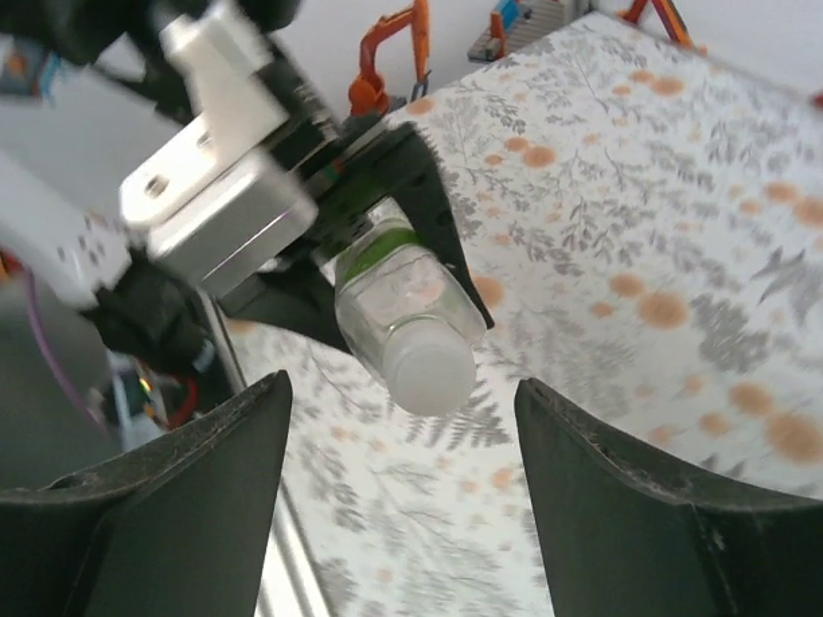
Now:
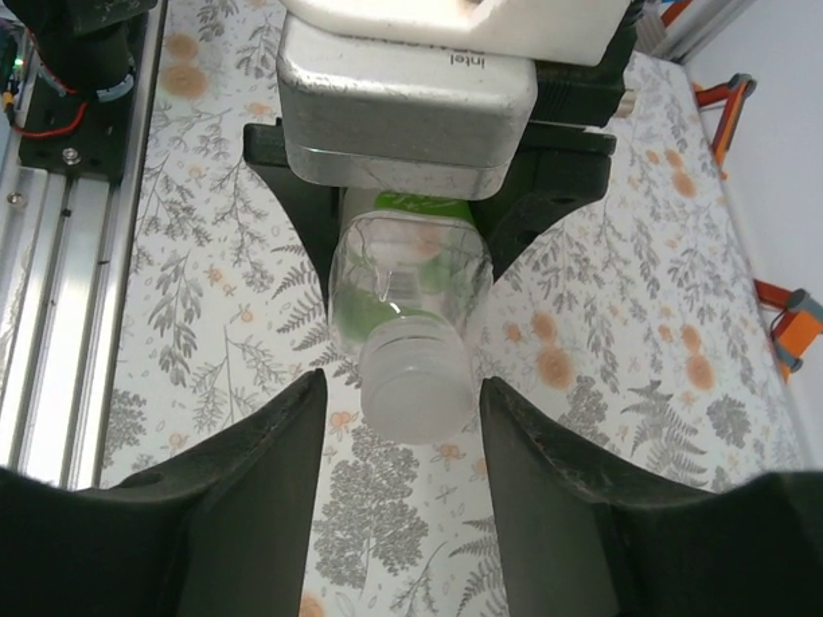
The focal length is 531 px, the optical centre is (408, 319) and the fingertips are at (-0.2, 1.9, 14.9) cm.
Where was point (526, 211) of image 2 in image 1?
[417, 206]
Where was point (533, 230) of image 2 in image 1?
[442, 212]
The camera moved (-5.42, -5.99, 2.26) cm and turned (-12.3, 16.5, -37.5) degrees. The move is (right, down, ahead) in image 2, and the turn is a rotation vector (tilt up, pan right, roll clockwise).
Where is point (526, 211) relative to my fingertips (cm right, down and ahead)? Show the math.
Same point in image 1: (417, 206)
Lens distortion: small
Corrected for the turn = (417, 206) rotated by (12.3, -16.5, 37.5) degrees = (380, 65)
Parallax in x = 380 - 526 = -146 px
Pixels from centre = 380 - 408 = -28 px
Depth = (focal length * move right - pixels from centre * move ahead) / parallax = (531 * (-5.42) - (-28) * 2.26) / (-146) = (-2878.02 - (-63.28)) / (-146) = -2814.74 / (-146) = 19.3 cm
Right of the camera = (x - centre x) * depth / focal length = (526 - 408) * 19.3 / 531 = 4.3 cm
Down from the camera = (y - centre y) * depth / focal length = (211 - 319) * 19.3 / 531 = -3.9 cm
From the fingertips = (right, down, depth) - fingertips = (4.3, -3.9, 19.3) - (-0.2, 1.9, 14.9) = (4.5, -5.8, 4.4) cm
Between the fingers? no
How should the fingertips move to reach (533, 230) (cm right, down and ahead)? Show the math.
Same point in image 1: (442, 212)
Lens distortion: small
Corrected for the turn = (442, 212) rotated by (12.3, -16.5, 37.5) degrees = (396, 90)
Parallax in y = 90 - 230 = -140 px
Pixels from centre = 90 - 319 = -229 px
Depth = (focal length * move down - pixels from centre * move ahead) / parallax = (531 * (-5.99) - (-229) * 2.26) / (-140) = (-3180.69 - (-517.54)) / (-140) = -2663.15 / (-140) = 19.0 cm
Right of the camera = (x - centre x) * depth / focal length = (533 - 408) * 19.0 / 531 = 4.5 cm
Down from the camera = (y - centre y) * depth / focal length = (230 - 319) * 19.0 / 531 = -3.2 cm
From the fingertips = (right, down, depth) - fingertips = (4.5, -3.2, 19.0) - (-0.2, 1.9, 14.9) = (4.7, -5.1, 4.1) cm
Between the fingers? no
